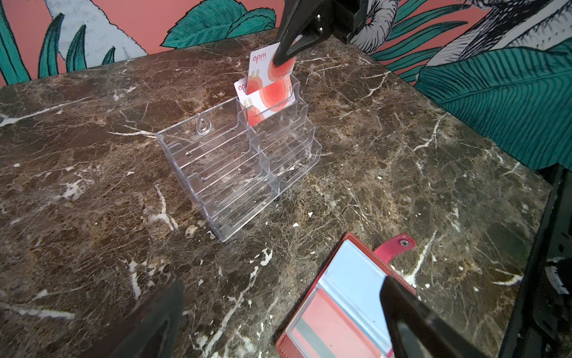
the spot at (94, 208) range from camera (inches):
9.8
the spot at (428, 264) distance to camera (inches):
11.1
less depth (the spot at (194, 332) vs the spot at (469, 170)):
spot at (194, 332)
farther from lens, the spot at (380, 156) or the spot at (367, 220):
spot at (380, 156)
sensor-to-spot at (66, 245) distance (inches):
8.9
